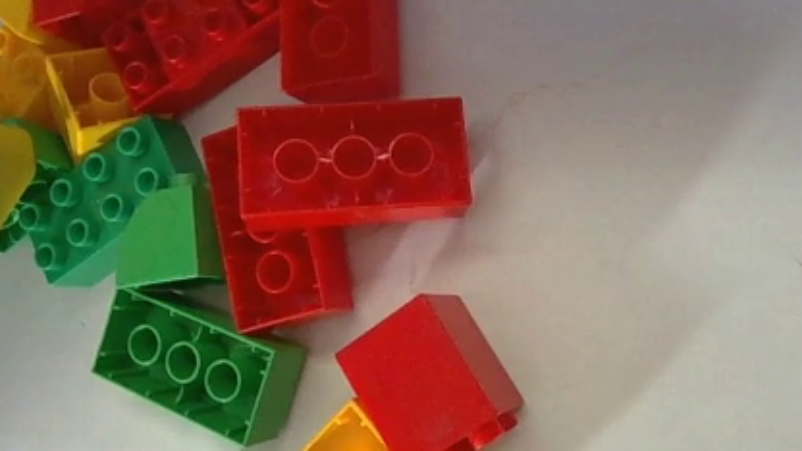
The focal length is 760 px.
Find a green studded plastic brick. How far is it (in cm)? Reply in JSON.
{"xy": [95, 199], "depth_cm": 25.5}
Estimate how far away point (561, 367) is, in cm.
22.2
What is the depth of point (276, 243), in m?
0.232
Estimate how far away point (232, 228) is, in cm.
23.5
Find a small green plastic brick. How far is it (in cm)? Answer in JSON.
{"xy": [180, 355], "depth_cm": 24.2}
